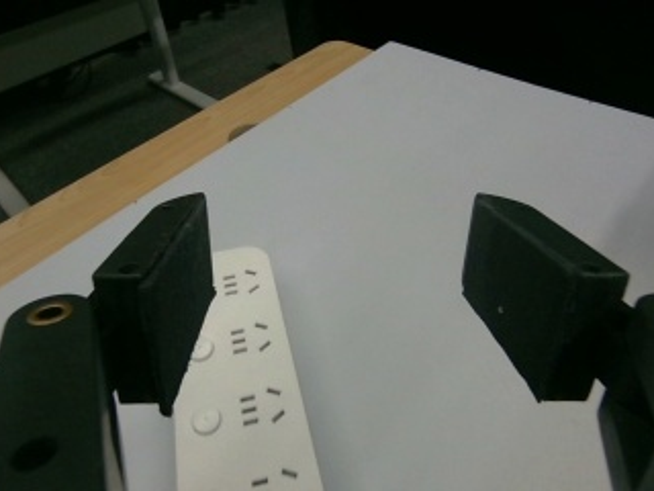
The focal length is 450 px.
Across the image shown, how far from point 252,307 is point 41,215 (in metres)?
0.256

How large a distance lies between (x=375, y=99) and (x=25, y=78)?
1.434 m

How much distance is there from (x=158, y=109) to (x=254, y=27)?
0.791 meters

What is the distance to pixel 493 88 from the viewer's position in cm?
50.3

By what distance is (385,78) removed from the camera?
524 millimetres

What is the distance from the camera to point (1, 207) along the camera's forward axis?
133.2 cm

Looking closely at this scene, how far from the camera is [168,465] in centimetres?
24.0

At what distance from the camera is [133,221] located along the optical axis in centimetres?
36.7

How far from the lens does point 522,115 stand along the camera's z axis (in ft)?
1.529

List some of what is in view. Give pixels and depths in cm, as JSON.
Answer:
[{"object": "strip", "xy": [248, 397], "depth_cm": 23.6}]

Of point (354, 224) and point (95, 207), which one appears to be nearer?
point (354, 224)

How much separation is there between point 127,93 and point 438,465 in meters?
1.946

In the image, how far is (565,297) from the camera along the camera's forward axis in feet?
0.255

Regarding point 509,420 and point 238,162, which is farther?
point 238,162

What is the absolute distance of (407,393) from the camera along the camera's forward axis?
26.7 cm

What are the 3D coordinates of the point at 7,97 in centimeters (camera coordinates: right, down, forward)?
(-133.8, -62.0, 178.6)

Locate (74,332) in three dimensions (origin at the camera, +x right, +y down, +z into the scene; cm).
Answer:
(-3.9, 1.3, 6.6)

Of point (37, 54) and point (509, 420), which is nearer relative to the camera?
point (509, 420)
